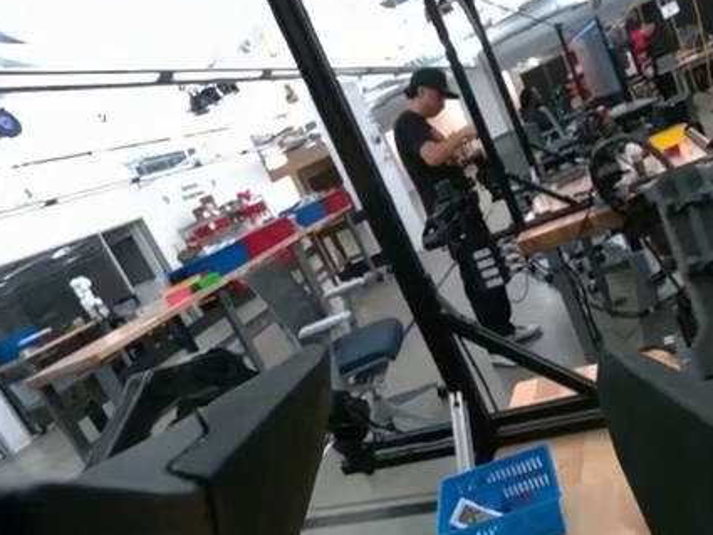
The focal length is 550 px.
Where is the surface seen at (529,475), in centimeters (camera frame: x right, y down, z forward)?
(21.8, 26.3, 66.4)

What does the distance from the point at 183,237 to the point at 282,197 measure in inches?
41.05

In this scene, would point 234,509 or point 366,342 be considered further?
point 366,342

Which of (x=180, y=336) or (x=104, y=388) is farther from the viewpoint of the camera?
(x=180, y=336)

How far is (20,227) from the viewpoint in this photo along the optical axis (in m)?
5.316

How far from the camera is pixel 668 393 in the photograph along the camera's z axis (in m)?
0.076

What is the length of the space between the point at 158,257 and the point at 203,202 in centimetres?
69.2

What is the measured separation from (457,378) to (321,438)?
0.737m

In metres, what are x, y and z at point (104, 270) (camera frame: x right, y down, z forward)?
(-2.363, 0.034, 5.484)

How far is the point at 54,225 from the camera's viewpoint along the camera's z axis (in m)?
5.380

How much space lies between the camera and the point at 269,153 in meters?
5.602

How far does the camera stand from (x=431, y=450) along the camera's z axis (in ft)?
2.876

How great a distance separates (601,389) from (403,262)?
676 millimetres

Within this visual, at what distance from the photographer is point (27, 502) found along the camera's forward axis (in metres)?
0.038

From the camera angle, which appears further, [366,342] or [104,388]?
[104,388]

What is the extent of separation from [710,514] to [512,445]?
803 mm

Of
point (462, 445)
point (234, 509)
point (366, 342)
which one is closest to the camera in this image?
point (234, 509)

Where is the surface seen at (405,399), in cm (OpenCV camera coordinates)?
(26.5, 70.6, 289.0)

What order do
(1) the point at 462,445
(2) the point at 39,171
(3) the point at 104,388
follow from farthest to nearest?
(2) the point at 39,171
(3) the point at 104,388
(1) the point at 462,445

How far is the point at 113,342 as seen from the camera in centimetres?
339.6

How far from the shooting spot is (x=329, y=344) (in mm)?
2654

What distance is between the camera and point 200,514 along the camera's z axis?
5.8 cm

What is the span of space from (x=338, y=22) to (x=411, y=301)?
459.9cm
